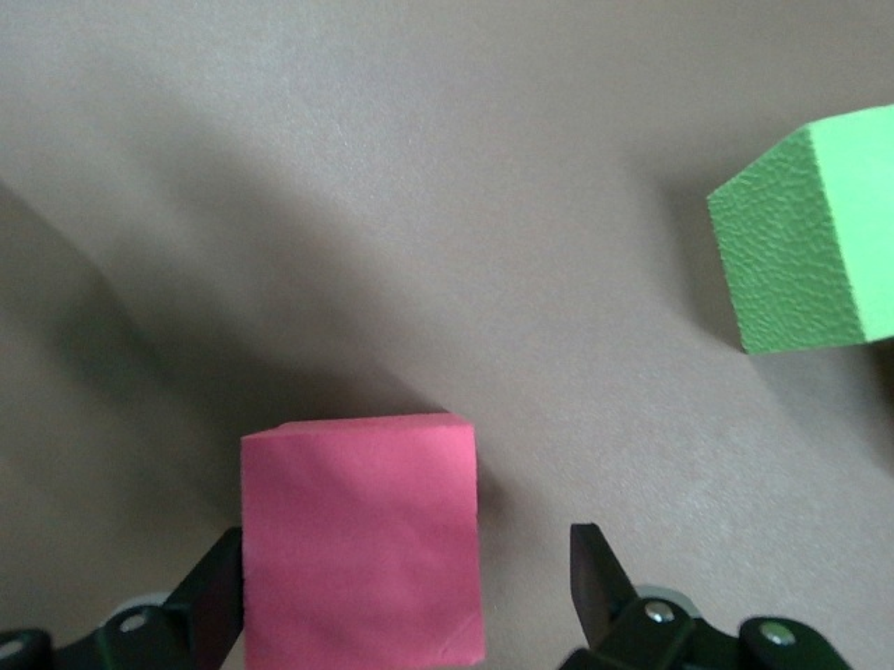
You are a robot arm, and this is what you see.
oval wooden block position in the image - No oval wooden block in view.
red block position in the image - (363, 539)
